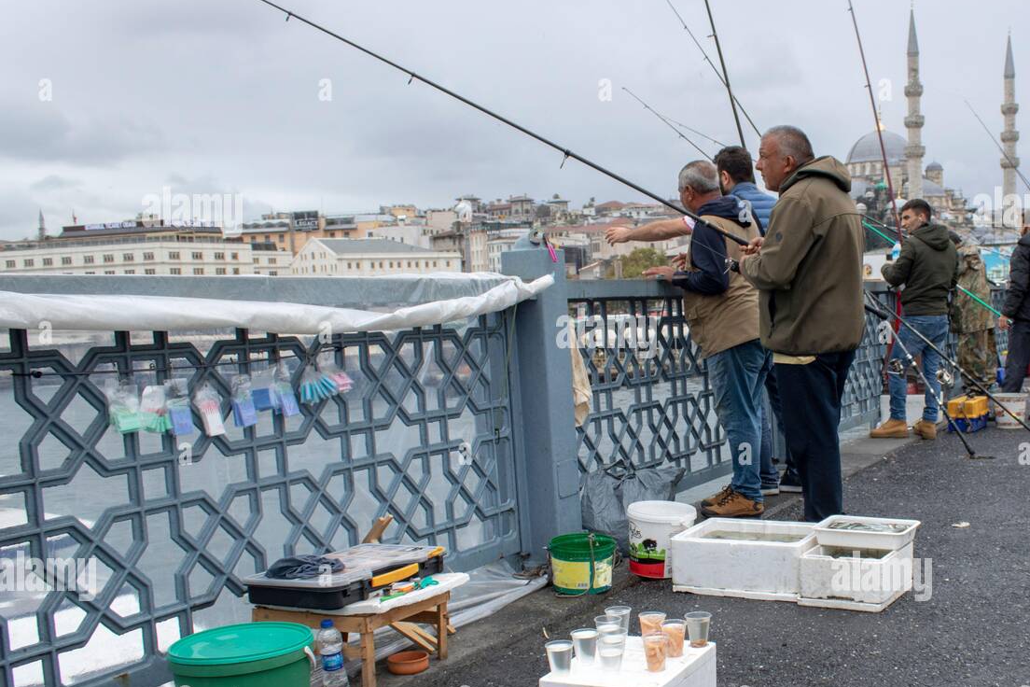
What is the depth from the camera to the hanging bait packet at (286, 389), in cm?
399.2
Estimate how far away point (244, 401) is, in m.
3.824
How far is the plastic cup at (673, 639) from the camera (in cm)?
337.5
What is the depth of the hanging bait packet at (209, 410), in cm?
370.3
